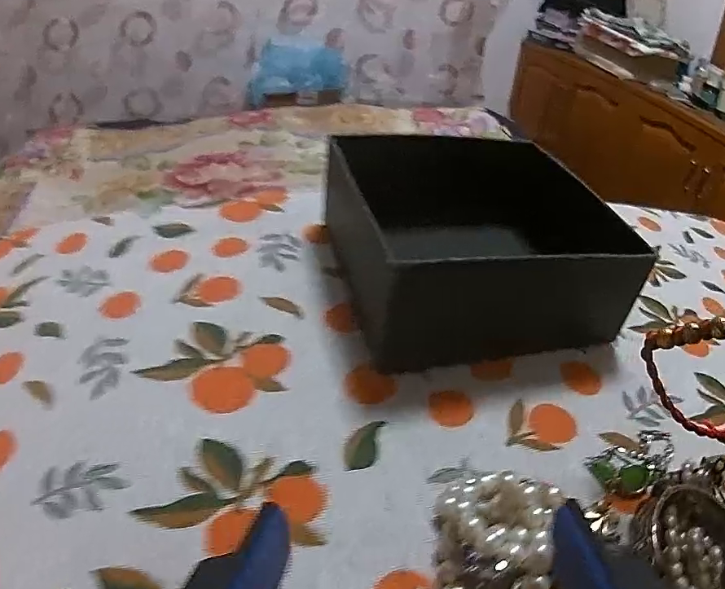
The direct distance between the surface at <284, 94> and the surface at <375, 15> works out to 50.6 centimetres.
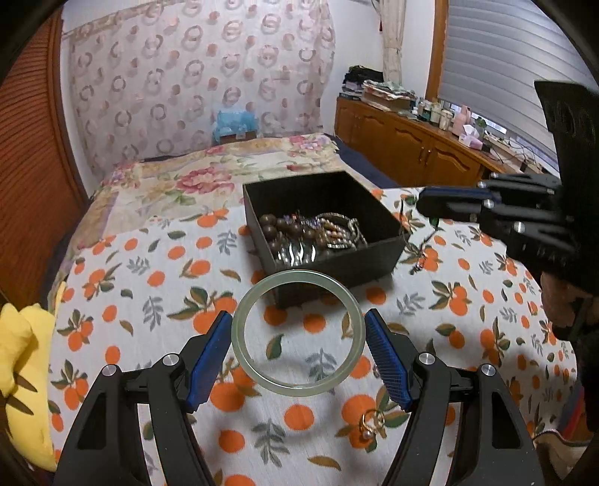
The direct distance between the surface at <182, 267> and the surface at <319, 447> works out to 21.2 centimetres.
